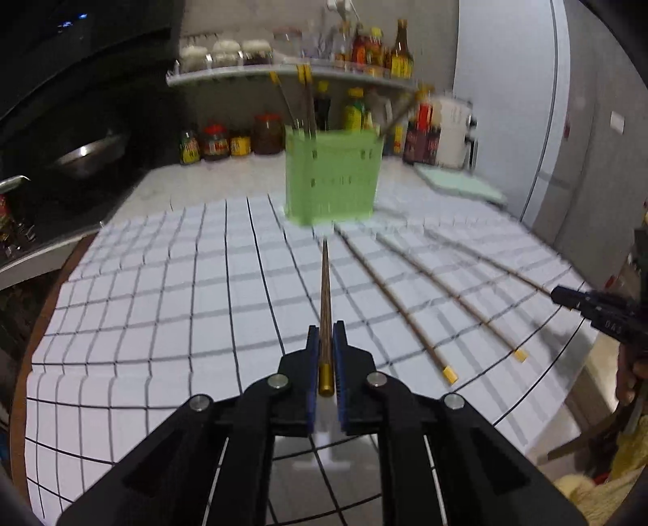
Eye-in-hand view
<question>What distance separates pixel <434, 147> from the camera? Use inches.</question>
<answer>Somewhere near 26.4 in.</answer>
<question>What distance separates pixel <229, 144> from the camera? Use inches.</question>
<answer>Somewhere near 26.2 in.</answer>
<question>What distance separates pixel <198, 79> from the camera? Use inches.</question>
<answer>Somewhere near 17.6 in.</answer>
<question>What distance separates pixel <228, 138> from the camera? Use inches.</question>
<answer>Somewhere near 25.6 in.</answer>
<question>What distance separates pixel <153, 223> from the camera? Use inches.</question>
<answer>Somewhere near 13.7 in.</answer>
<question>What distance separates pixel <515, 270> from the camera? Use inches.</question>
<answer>Somewhere near 12.2 in.</answer>
